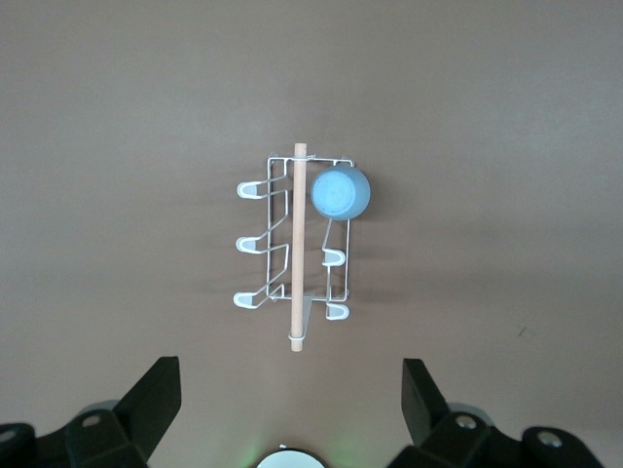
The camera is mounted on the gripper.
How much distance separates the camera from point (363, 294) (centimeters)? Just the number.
62.7

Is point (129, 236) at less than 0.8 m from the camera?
yes

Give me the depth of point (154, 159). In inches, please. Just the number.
24.0

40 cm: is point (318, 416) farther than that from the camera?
yes

